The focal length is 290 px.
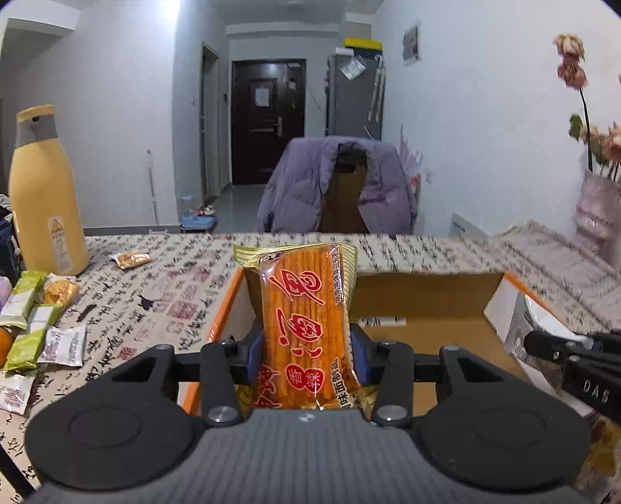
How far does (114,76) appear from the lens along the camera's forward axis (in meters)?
1.863

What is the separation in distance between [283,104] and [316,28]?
137.6cm

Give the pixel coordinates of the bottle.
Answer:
(45,194)

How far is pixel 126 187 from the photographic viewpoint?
234.4 centimetres

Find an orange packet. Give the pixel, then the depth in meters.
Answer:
(307, 318), 0.128 meters

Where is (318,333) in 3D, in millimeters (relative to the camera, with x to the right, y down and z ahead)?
(5, 33, 126)

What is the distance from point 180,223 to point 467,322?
8.859 feet

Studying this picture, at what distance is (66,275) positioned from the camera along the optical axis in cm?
36.6

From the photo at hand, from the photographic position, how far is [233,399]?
0.216ft

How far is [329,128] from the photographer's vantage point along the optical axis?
109.79 inches

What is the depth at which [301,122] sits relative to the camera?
13.869ft

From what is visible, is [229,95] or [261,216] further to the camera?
[229,95]

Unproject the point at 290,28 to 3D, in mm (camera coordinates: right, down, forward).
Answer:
(-263, -3403, 3301)

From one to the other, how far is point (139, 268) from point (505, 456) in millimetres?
517

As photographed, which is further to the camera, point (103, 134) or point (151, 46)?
point (103, 134)

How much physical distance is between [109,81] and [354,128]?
2529 mm

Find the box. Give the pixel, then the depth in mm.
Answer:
[427,295], 318 mm

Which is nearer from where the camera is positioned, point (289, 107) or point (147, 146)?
point (147, 146)

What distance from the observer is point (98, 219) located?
2.429 meters

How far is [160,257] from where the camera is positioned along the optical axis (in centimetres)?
47.5
